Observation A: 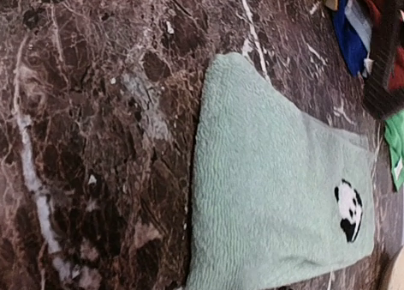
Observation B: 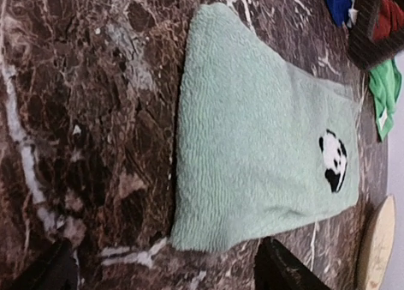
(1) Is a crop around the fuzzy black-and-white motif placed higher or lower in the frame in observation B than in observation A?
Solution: Higher.
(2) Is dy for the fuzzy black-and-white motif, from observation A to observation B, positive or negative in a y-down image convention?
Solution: Negative.
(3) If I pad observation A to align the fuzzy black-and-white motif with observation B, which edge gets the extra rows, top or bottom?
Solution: Bottom.
